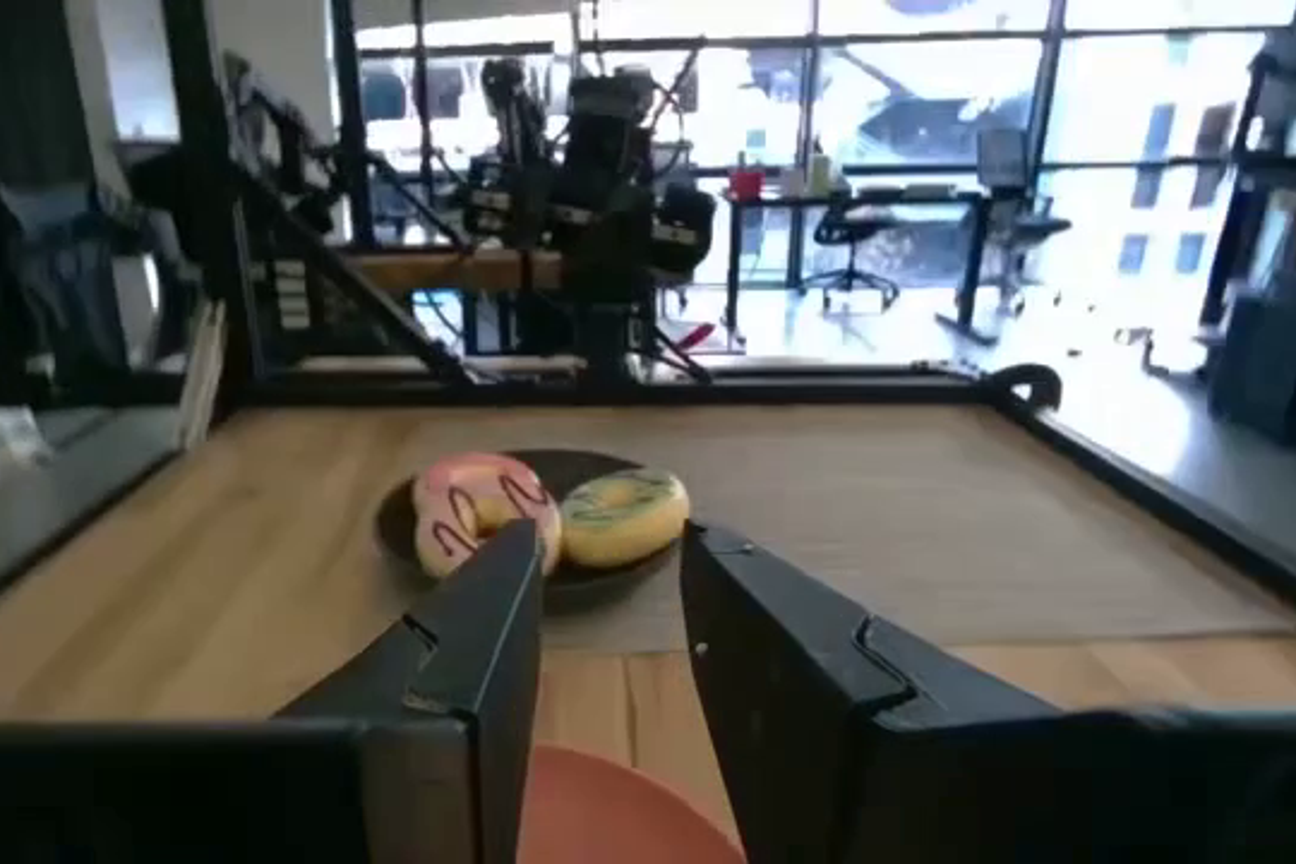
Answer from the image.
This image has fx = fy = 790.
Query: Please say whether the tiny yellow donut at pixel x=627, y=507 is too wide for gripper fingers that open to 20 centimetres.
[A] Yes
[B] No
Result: [B] No
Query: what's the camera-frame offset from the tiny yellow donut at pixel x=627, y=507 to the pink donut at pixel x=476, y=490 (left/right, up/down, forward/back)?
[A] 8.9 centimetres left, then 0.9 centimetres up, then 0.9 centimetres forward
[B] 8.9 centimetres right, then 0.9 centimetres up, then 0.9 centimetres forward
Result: [A] 8.9 centimetres left, then 0.9 centimetres up, then 0.9 centimetres forward
